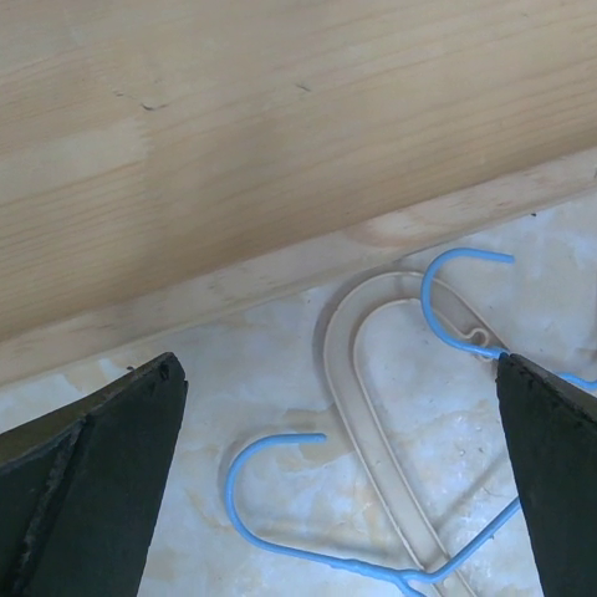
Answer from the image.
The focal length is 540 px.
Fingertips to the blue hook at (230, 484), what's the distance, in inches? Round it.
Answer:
5 inches
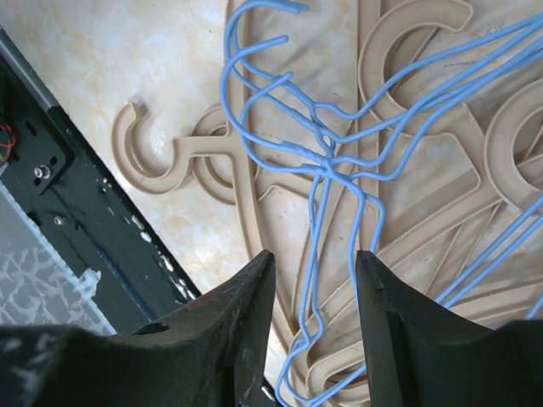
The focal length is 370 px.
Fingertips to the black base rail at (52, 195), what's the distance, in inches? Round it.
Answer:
13 inches
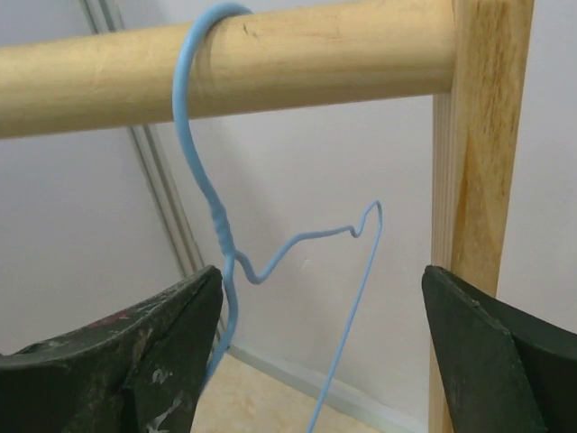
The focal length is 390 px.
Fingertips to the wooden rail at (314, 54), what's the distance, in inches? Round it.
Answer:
3 inches
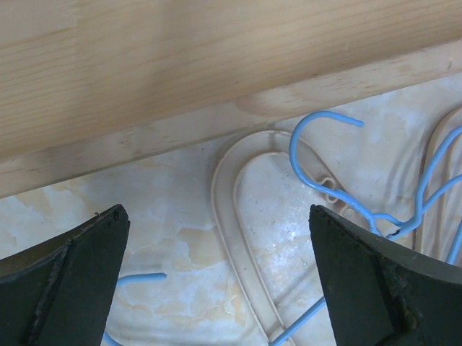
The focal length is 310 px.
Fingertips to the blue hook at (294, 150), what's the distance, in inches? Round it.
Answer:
3 inches
